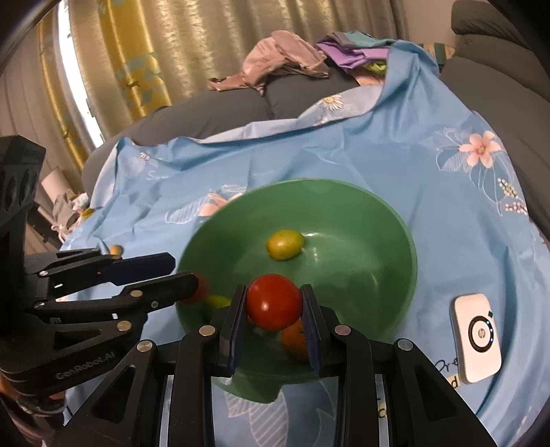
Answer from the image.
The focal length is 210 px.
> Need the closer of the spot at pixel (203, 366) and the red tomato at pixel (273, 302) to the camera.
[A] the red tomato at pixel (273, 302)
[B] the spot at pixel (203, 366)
[B]
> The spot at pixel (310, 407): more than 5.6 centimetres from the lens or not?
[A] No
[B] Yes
[B]
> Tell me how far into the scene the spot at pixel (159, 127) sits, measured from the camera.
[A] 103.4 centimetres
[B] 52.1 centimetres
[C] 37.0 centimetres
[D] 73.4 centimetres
[B]
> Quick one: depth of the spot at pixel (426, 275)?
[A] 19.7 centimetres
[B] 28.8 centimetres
[A]
